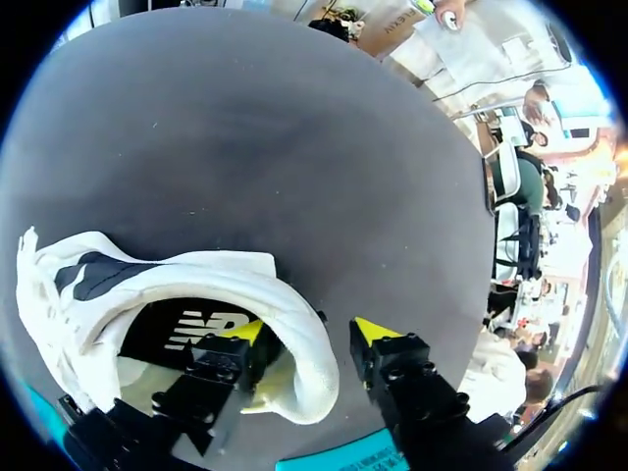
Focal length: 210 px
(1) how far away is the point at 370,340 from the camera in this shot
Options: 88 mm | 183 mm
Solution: 88 mm
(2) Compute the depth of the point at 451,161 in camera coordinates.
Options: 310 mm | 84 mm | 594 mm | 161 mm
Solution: 310 mm
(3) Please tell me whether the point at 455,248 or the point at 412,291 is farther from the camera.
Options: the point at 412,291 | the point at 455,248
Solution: the point at 455,248
